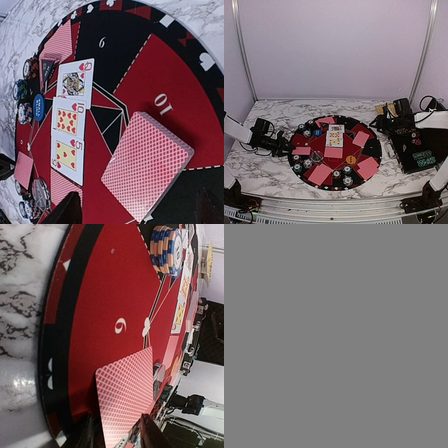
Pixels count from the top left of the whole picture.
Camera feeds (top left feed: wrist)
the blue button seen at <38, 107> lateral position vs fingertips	Left 6.8 inches.
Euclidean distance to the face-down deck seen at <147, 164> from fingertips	3.1 inches.
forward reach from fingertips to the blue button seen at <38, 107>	9.1 inches.
